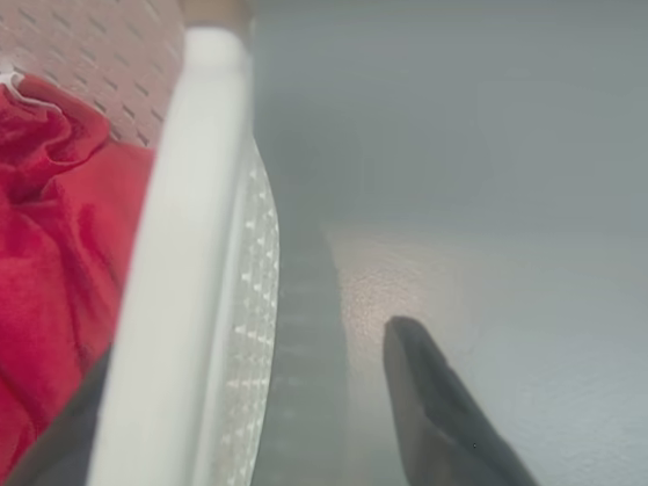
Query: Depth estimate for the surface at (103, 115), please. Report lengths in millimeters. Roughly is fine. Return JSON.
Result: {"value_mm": 174}
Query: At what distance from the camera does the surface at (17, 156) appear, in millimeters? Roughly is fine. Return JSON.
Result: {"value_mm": 164}
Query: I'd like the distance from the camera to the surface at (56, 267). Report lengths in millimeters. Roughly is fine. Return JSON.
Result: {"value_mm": 157}
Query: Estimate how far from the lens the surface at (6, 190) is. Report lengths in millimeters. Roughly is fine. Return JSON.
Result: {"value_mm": 159}
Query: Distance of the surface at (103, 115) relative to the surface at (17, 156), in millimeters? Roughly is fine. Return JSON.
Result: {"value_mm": 29}
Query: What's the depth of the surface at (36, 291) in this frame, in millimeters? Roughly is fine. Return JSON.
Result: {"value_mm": 151}
